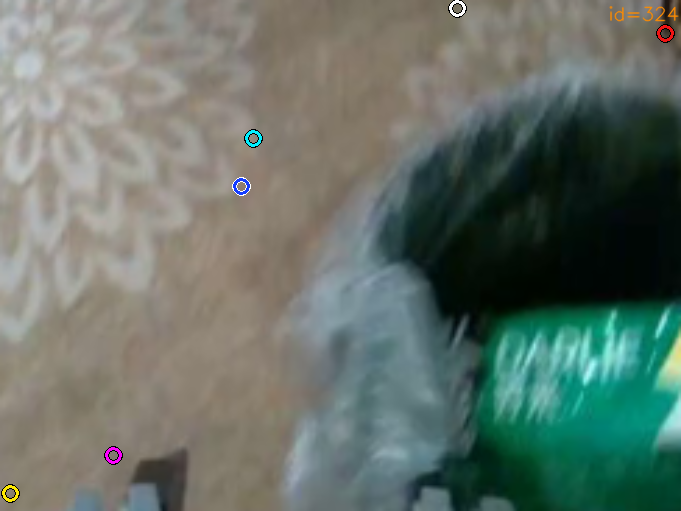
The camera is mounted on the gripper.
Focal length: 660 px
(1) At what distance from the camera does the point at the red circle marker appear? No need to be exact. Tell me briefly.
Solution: I'd say 73 centimeters.
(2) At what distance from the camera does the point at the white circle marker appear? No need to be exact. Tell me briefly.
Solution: Roughly 71 centimeters.
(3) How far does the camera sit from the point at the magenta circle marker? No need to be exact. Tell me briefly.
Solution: The camera is 46 centimeters from the point at the magenta circle marker.
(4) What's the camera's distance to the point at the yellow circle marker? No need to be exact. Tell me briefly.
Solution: 44 centimeters or so.
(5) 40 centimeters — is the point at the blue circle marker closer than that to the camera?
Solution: nope
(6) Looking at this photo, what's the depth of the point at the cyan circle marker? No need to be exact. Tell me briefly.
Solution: Depth: 61 centimeters.
